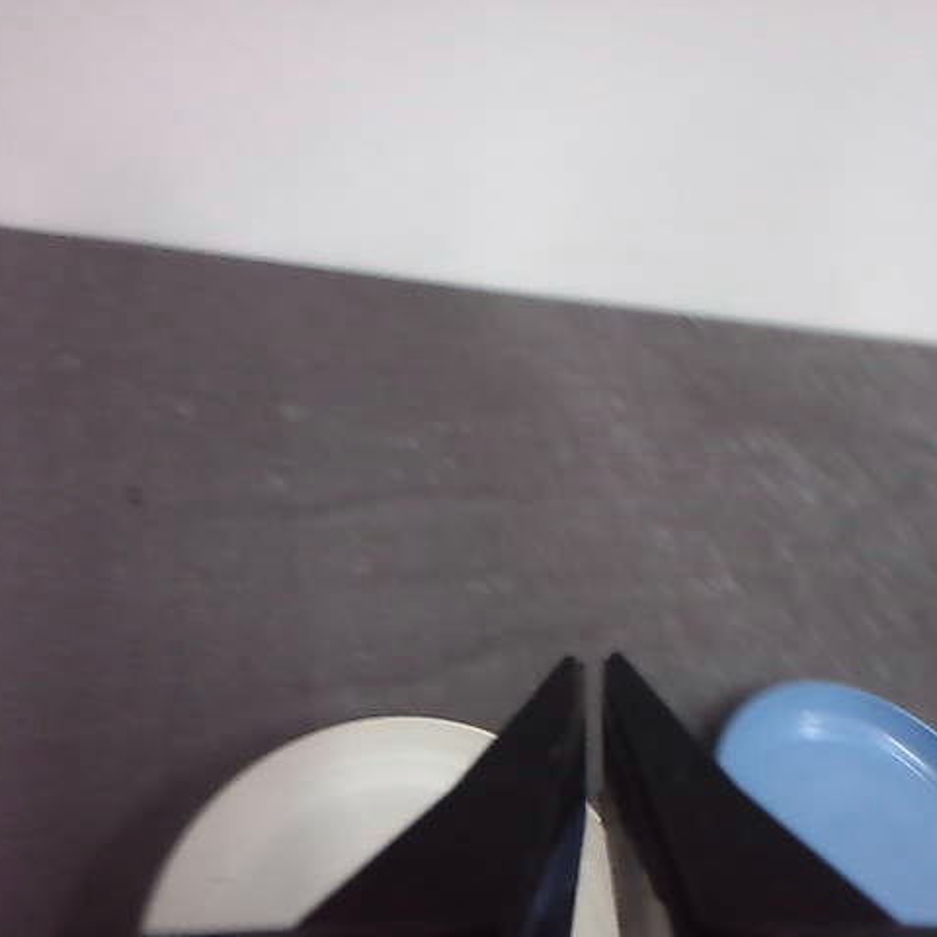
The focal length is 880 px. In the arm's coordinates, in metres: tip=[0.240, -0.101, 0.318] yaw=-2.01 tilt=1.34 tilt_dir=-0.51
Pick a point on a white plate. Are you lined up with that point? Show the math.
White plate: at (291, 828)
Where the gripper would land if it went straight down: below the image
Offset right in the image ≈ -0.049 m
Offset up in the image ≈ 0.148 m
Image right, in the arm's axes = (cos(yaw), sin(yaw)) = (cos(-2.01), sin(-2.01)) = (-0.425, -0.905)
Image up, in the arm's axes = (-sin(yaw), cos(yaw)) = (0.905, -0.425)
Move = offset right × image right + offset up × image up = -0.049 × (-0.425, -0.905) + 0.148 × (0.905, -0.425) = (0.155, -0.019) m
New position = tip + move = (0.240, -0.101) + (0.155, -0.019) = (0.395, -0.120) m
Length of the move = √(0.155² + (-0.019)²) = 0.156 m
Lined up (within 0.02 m)? 0.156 ≥ 0.02, so no
